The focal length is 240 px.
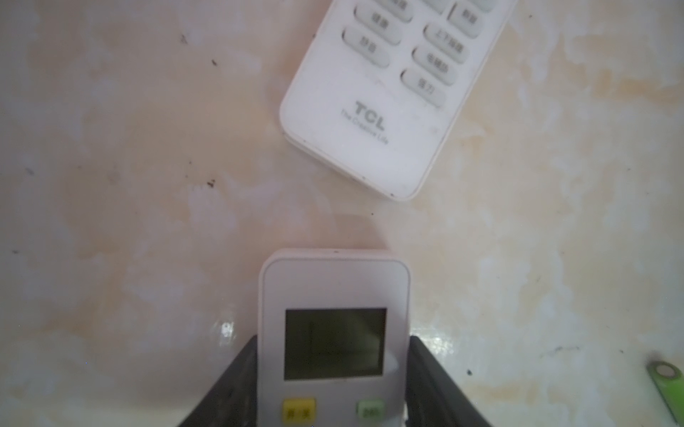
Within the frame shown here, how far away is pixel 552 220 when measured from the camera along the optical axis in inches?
4.34

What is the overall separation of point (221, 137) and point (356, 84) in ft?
0.171

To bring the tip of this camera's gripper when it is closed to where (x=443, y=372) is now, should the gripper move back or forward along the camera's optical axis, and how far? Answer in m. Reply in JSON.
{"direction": "back", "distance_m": 0.022}

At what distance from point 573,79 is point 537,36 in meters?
0.025

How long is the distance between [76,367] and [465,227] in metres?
0.163

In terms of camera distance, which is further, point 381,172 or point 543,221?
point 543,221

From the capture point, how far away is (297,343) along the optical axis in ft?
0.269

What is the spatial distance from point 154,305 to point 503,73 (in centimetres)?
16.7

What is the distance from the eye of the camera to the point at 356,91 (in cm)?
7.9

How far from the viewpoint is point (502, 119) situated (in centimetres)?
10.3

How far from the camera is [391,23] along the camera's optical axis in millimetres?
78

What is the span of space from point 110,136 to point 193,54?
1.59 inches

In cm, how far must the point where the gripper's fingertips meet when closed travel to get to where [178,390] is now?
6.3

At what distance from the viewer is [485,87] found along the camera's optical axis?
10.1 centimetres

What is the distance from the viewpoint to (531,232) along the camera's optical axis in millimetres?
109

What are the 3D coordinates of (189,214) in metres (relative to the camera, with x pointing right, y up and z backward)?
(-0.054, 0.000, -0.090)

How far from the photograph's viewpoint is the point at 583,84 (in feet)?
0.350

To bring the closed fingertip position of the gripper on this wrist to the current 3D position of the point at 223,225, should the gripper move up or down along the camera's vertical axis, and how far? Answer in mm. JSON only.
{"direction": "up", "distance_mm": 46}

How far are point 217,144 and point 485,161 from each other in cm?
11.1

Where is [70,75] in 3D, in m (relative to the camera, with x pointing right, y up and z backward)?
(-0.090, 0.044, -0.082)

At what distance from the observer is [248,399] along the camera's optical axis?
7.6 cm

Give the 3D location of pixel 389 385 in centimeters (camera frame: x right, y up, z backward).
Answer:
(2.0, -5.8, -8.6)

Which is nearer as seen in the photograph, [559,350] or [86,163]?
[86,163]

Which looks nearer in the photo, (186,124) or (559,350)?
(186,124)

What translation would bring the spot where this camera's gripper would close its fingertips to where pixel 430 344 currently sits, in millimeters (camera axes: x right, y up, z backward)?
(45, -4, -13)
